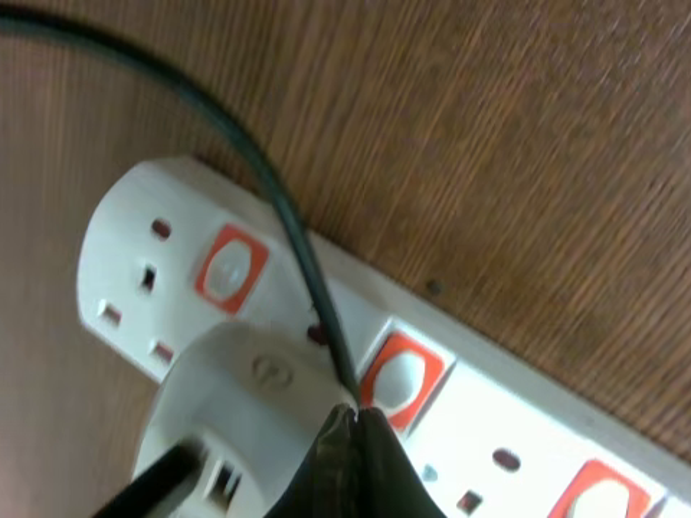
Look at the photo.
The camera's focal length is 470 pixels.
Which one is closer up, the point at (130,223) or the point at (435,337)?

point at (435,337)

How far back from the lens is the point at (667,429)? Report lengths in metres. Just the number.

0.116

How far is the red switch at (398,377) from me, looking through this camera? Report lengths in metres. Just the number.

0.116

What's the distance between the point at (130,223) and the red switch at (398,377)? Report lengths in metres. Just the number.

0.089

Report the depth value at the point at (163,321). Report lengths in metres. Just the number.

0.144

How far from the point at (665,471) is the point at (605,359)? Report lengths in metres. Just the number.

0.028

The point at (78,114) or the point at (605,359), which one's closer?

point at (605,359)

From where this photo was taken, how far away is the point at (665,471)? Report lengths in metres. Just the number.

0.107

